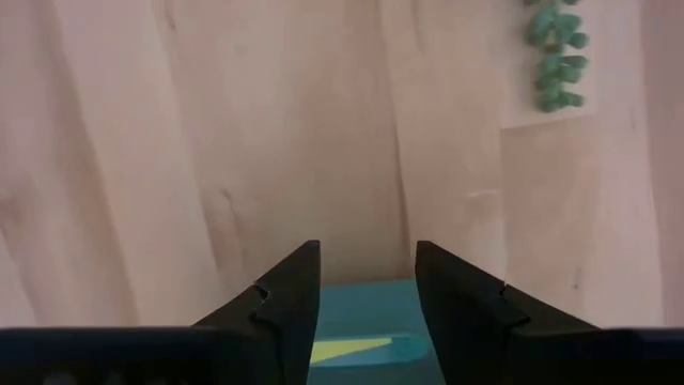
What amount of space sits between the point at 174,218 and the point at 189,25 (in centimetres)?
8.3

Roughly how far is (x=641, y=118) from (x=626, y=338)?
16.7cm

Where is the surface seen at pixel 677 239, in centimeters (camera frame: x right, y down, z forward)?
(16.8, 2.2, 17.0)

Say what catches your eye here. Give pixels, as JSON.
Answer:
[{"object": "yellow eraser", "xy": [347, 350]}]

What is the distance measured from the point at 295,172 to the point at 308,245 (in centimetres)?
6.0

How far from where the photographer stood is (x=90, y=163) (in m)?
0.151

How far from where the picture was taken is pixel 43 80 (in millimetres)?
144

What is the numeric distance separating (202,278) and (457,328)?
0.413ft

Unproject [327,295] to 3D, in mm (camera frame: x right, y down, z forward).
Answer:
(-5, 44, 151)

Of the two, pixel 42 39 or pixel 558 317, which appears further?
pixel 42 39

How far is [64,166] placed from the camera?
15.1 cm

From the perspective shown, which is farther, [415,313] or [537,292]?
[537,292]

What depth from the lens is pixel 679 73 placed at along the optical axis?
15.4 centimetres

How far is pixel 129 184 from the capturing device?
0.154 m

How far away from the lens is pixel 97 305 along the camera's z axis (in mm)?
165

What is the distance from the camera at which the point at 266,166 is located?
0.507ft

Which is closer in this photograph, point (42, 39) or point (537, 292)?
point (42, 39)

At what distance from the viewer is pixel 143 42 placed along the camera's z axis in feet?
0.466
